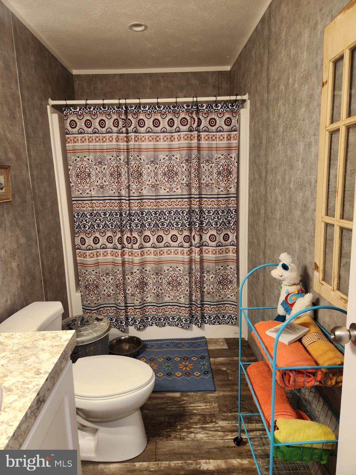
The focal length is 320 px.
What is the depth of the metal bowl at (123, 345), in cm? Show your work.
Edge pixels: (109, 342), (141, 347)
Physical size ≈ 26.6 cm
Size in the image = √((141 − 109)² + (347 − 342)²) = 32 px
Distance = focal length × physical size / size in the image = 320 × 26.6 / 32 = 266.0 cm
